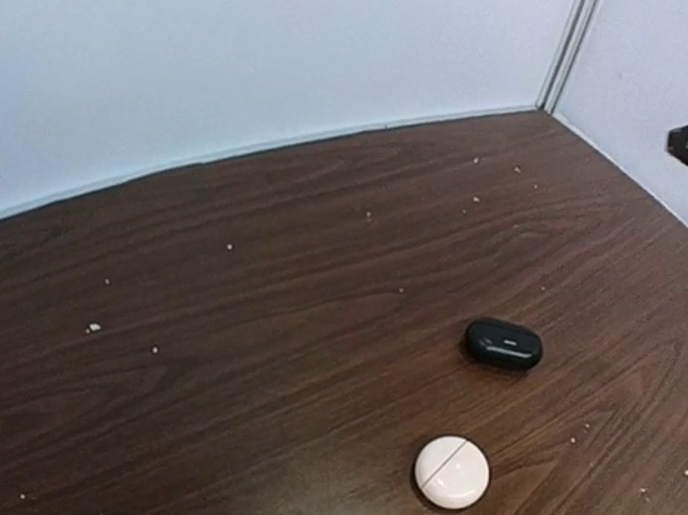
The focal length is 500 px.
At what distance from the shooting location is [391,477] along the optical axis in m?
0.31

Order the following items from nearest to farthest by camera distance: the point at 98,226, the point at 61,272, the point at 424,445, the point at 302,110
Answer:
1. the point at 424,445
2. the point at 61,272
3. the point at 98,226
4. the point at 302,110

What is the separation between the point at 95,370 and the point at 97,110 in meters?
0.26

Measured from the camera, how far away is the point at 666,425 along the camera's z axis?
0.36 meters

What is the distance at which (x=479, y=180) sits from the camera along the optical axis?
584 mm

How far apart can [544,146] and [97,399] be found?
0.66 meters

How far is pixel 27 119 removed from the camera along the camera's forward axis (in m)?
0.40

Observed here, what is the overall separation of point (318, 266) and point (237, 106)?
221 mm

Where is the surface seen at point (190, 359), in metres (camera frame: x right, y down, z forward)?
(-0.112, 0.074, 0.347)

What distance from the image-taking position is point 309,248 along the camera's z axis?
0.45m

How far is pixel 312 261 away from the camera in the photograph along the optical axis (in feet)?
1.44

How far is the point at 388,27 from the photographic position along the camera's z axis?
56.7 cm

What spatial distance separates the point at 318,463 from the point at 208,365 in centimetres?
10.7

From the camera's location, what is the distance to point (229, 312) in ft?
1.26

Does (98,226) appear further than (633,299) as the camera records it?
No

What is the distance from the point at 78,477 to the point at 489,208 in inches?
18.73

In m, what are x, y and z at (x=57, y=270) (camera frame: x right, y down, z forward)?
(-0.248, 0.008, 0.385)

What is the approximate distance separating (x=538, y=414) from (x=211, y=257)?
0.30 metres

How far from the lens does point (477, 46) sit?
2.178 ft

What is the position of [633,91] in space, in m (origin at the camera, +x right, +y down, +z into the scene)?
(0.469, -0.275, 0.693)

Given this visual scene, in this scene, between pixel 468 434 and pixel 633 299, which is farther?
pixel 633 299

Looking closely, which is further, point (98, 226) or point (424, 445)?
point (98, 226)

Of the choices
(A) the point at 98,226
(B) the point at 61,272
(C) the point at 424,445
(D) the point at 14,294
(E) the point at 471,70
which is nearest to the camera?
(C) the point at 424,445
